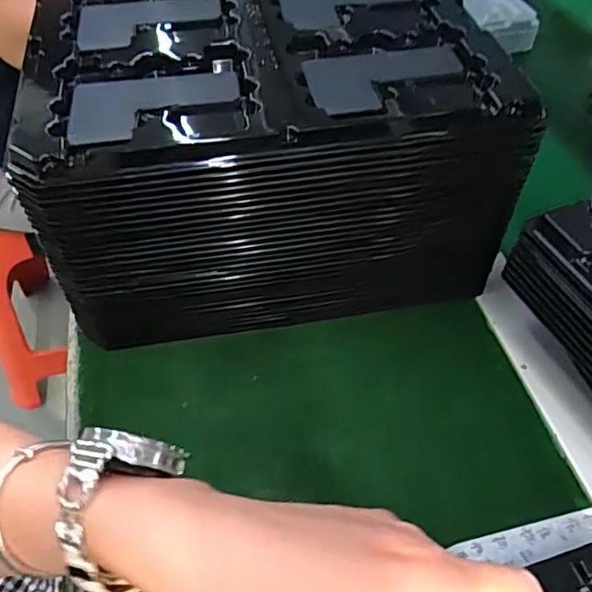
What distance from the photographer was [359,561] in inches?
7.76

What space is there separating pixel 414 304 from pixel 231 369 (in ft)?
0.469

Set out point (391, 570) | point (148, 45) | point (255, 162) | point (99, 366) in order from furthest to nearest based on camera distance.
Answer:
point (99, 366) > point (148, 45) > point (255, 162) > point (391, 570)

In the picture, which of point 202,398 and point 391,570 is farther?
point 202,398

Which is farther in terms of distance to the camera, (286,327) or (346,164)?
(286,327)

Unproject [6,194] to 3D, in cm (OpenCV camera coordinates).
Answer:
(-40.2, -14.1, 80.5)

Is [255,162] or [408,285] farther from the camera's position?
[408,285]

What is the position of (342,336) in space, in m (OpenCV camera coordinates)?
(0.033, 0.029, 0.421)

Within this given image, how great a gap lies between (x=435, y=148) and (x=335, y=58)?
91 mm

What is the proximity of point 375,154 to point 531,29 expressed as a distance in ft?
1.544

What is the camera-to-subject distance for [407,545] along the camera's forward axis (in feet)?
0.667

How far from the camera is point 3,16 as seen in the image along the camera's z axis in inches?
23.93

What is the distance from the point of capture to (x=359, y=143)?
315mm

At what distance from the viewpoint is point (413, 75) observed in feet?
1.150

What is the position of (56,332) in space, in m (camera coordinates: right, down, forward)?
(-0.632, 0.096, 1.535)

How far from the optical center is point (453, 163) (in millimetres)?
339

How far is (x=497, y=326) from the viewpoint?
426 millimetres

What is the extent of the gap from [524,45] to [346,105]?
46.0 centimetres

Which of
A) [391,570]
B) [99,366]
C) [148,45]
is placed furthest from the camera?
[99,366]

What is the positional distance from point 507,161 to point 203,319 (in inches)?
8.73

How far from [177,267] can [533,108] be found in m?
0.227

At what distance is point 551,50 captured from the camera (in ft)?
2.384

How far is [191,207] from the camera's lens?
0.330 m
